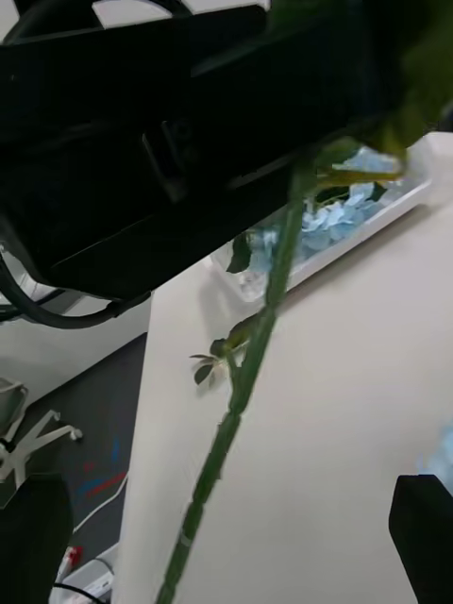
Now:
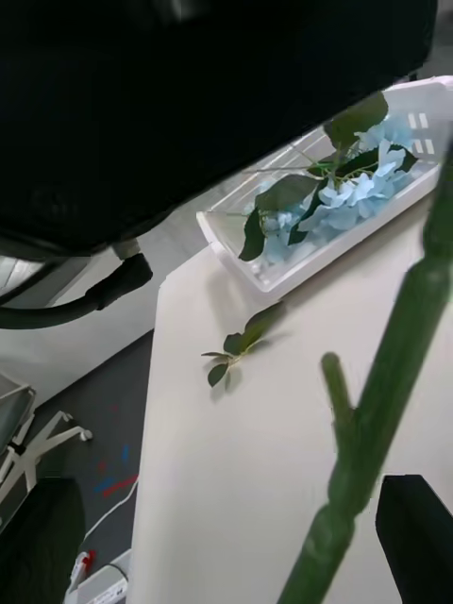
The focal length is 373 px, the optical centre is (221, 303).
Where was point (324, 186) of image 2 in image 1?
[303, 211]
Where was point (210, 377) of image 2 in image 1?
[197, 377]
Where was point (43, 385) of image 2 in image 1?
[36, 384]
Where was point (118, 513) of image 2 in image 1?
[106, 510]
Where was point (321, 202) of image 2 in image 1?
[300, 225]
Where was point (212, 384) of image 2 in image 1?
[198, 383]
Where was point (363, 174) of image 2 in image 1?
[337, 202]
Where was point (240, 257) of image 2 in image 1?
[228, 270]
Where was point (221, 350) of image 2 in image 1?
[207, 353]
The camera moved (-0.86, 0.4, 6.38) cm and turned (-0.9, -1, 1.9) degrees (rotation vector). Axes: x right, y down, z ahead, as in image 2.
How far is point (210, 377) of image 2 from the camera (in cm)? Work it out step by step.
Same point in image 1: (197, 377)
Lens distortion: small
Without the rotation = (197, 377) rotated by (0.9, 1, -1.9) degrees = (206, 372)
Disparity in y = 372 - 377 = -5 px, too small to triangulate
Depth by eye ≈ 46.4 cm
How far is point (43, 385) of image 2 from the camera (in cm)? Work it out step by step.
Same point in image 1: (36, 384)
Lens distortion: small
Without the rotation = (36, 384) rotated by (0.9, 1, -1.9) degrees = (47, 383)
Disparity in x = 47 - 43 = 4 px, too small to triangulate
Depth by eye ≈ 271.7 cm
